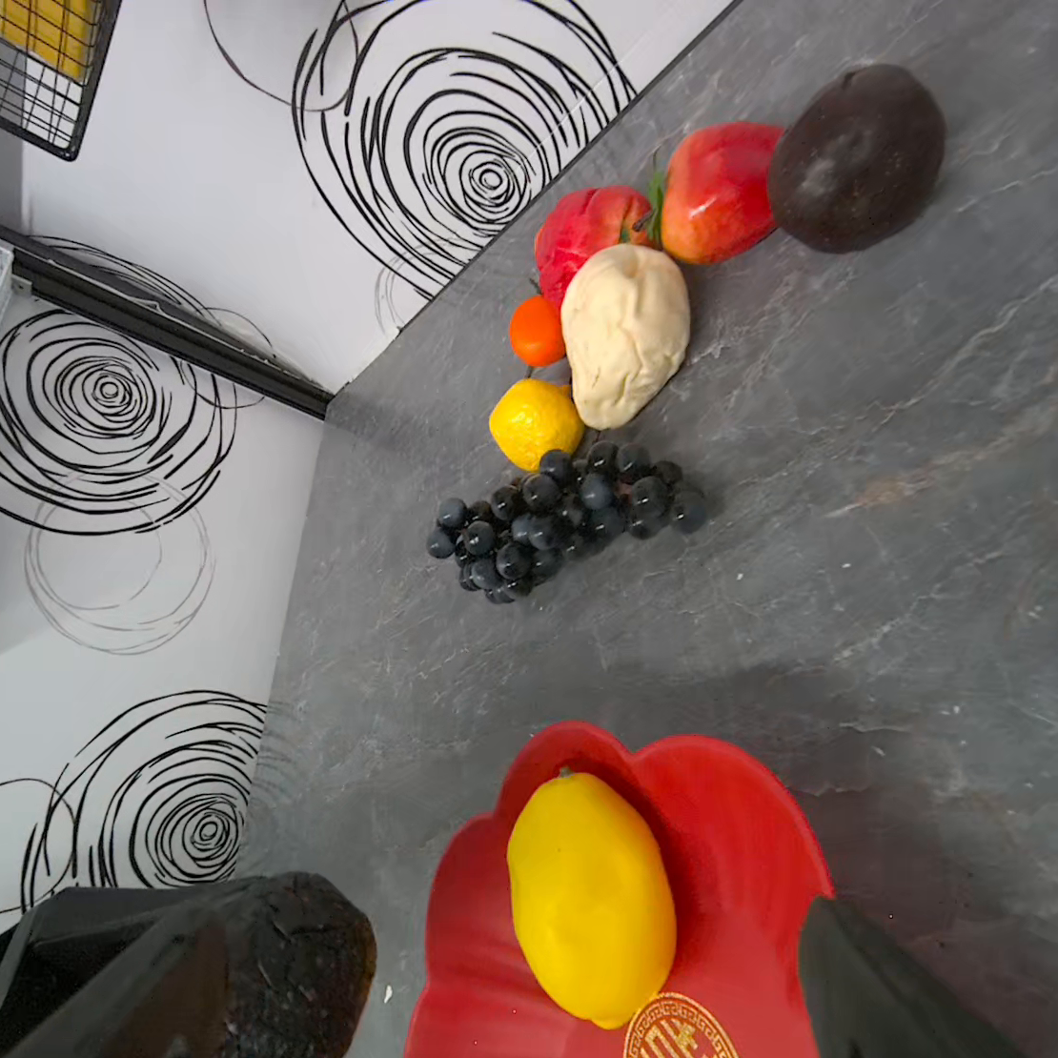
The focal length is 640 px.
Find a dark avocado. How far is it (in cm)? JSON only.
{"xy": [858, 156], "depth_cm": 23.9}
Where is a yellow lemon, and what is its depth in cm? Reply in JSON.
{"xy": [591, 891], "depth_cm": 23.0}
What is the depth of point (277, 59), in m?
0.52
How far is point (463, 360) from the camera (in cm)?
57.2
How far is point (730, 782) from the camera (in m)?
0.22
